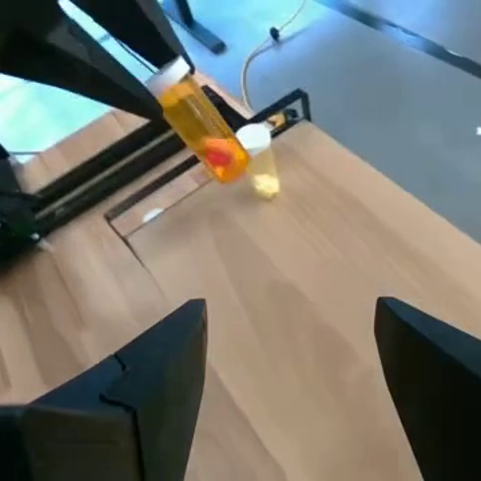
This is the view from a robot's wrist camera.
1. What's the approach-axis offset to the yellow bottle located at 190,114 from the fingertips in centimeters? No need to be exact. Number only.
10
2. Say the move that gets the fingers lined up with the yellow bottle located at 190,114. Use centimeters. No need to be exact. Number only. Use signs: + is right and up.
(-4, +4)
